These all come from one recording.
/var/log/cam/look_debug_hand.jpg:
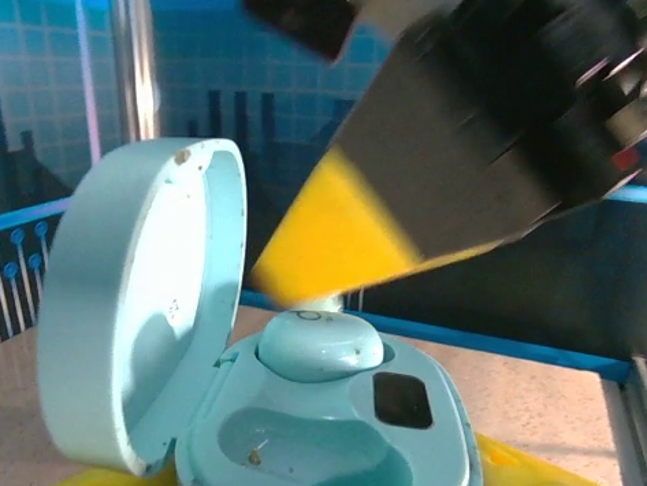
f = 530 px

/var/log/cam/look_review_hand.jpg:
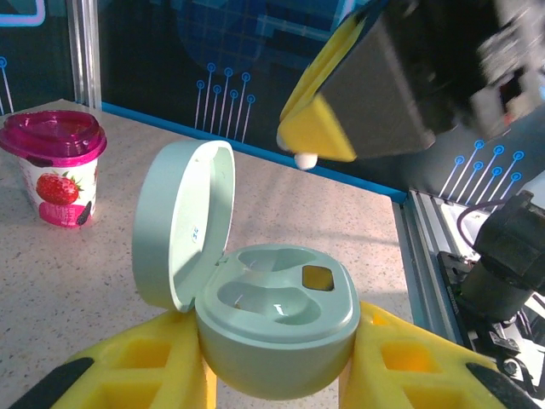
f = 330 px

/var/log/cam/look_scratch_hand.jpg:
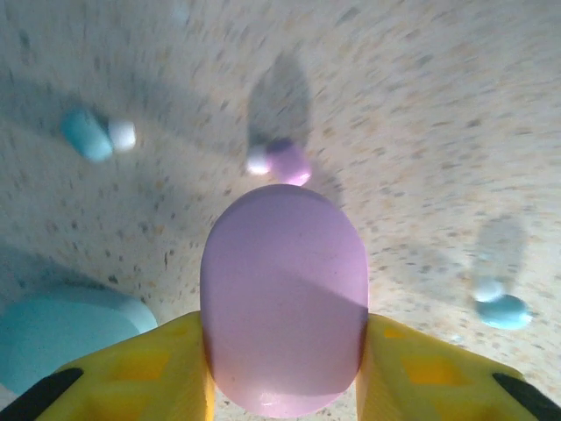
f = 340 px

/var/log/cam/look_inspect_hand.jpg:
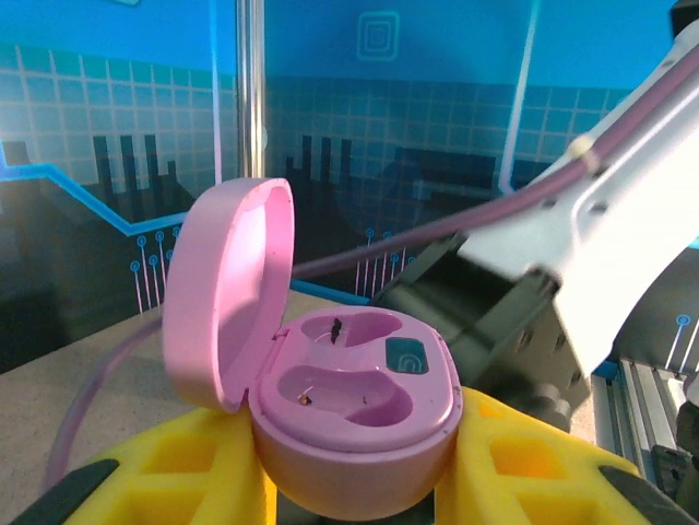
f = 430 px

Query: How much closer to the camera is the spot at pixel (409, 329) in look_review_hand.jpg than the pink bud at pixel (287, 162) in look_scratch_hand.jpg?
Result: 6.7 centimetres
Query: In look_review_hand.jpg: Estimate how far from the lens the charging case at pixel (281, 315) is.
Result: Approx. 7.7 centimetres
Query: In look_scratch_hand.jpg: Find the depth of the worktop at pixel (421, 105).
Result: Approx. 15.2 centimetres
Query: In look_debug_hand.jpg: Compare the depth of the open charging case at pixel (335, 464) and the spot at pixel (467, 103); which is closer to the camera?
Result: The open charging case at pixel (335, 464)
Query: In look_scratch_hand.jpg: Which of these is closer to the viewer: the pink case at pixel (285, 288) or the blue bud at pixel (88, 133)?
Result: The pink case
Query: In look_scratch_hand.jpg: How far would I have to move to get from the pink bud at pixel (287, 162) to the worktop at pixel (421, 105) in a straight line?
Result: Approx. 6.7 centimetres
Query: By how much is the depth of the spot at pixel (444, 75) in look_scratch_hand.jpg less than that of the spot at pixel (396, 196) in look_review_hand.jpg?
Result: 53.4 centimetres
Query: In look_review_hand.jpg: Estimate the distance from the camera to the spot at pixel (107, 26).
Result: Approx. 67.1 centimetres
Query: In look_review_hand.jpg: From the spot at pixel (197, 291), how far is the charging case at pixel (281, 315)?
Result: Approx. 2.1 centimetres
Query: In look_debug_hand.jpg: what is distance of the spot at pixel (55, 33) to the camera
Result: Approx. 68.9 centimetres
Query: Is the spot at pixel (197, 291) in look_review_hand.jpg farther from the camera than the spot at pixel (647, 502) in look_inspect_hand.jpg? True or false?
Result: True
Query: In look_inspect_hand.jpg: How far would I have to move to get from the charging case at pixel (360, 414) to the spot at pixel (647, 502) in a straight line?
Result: Approx. 4.2 centimetres
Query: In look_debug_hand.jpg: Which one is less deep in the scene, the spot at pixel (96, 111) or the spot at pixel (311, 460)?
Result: The spot at pixel (311, 460)
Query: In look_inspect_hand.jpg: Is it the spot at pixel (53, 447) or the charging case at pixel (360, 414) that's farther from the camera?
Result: The spot at pixel (53, 447)
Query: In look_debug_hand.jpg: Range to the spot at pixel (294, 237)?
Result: Approx. 13.5 centimetres
